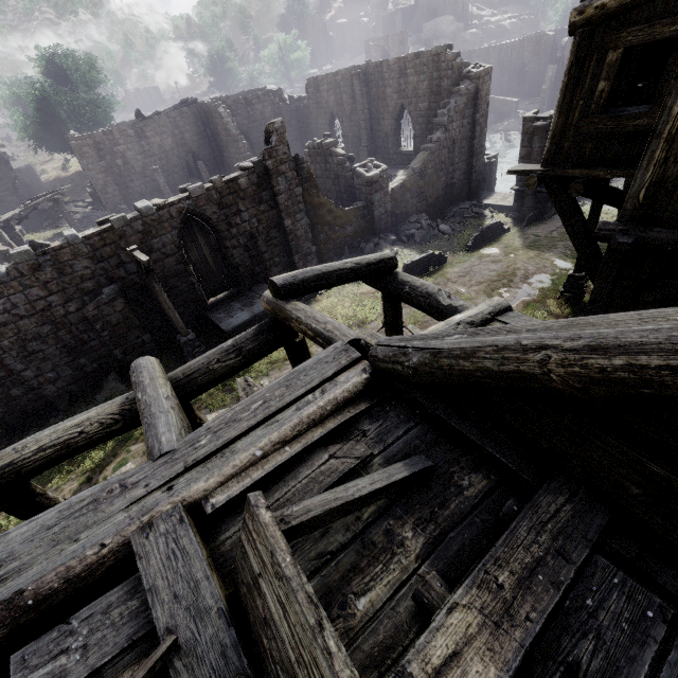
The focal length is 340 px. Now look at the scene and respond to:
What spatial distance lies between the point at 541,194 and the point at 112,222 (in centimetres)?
2209

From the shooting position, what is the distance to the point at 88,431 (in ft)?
15.0

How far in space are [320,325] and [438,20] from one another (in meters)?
101

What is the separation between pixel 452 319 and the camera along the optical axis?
172 inches

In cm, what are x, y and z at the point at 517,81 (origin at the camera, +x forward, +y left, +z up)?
(5178, -2727, 3940)

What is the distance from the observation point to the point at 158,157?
1111 inches

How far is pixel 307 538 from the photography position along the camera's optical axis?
255cm

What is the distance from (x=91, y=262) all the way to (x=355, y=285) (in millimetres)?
10414

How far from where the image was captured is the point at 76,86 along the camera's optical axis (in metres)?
42.3

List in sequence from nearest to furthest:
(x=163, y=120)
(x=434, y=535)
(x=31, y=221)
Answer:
(x=434, y=535) < (x=163, y=120) < (x=31, y=221)

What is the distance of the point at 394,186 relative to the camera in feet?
64.4

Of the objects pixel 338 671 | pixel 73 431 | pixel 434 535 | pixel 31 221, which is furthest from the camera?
pixel 31 221

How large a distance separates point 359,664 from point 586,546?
1.50 m

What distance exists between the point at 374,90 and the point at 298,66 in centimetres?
6529

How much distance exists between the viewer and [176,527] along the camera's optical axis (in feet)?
8.33

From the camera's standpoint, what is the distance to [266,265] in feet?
53.6

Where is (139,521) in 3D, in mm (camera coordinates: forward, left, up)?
(2582, 1521, -1392)

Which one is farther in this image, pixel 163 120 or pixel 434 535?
pixel 163 120

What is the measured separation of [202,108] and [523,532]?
35.9m

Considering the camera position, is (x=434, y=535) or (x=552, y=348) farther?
(x=434, y=535)

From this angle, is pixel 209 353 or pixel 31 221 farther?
pixel 31 221

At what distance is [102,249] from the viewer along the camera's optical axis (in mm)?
11883

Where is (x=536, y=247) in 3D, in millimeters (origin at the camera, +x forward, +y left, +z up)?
(16922, -9862, 4574)
